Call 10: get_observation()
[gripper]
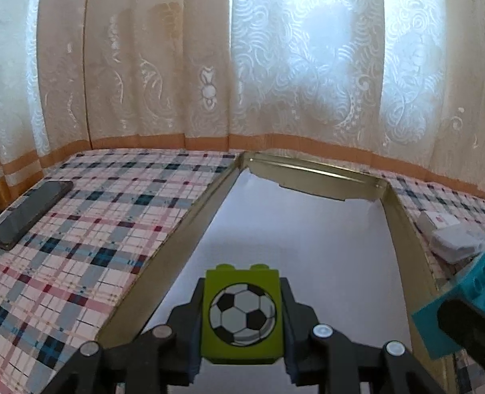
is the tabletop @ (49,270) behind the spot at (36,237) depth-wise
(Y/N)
N.

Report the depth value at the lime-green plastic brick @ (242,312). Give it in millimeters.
~87 mm.

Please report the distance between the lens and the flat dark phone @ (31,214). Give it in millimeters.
~246 mm.

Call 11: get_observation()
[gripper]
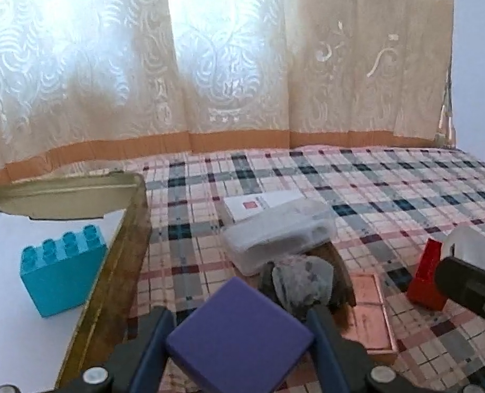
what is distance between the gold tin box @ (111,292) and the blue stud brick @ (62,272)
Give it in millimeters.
~45 mm.

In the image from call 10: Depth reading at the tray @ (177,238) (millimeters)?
~176 mm.

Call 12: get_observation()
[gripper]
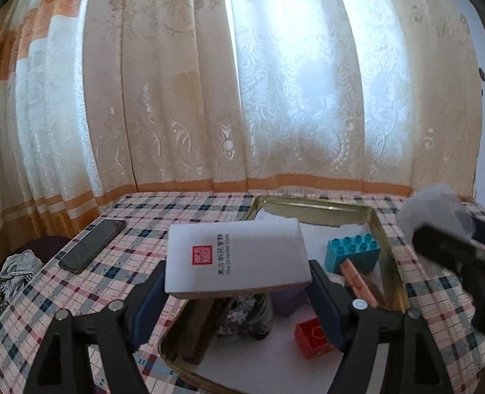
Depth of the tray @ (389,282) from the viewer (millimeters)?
~174 mm.

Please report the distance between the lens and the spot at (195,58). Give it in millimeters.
~365 mm.

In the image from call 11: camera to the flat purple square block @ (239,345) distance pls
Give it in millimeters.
~97 mm.

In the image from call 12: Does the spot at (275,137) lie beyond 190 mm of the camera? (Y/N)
Y.

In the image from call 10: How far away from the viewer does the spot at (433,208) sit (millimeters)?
~338 mm.

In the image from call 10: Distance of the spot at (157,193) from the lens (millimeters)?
~317 mm.

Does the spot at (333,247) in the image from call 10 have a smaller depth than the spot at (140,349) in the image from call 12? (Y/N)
N.

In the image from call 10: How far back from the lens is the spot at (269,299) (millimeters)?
~91 mm.

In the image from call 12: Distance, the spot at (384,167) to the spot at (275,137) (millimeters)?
~275 mm.

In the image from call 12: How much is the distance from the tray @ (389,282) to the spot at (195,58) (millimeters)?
~510 mm.

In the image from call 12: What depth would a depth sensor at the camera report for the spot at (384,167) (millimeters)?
~412 mm.

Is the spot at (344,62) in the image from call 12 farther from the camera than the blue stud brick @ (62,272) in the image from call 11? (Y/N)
Y.

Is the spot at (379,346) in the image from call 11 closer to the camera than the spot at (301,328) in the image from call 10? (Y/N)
N.

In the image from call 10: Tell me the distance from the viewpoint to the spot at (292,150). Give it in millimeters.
~464 mm.

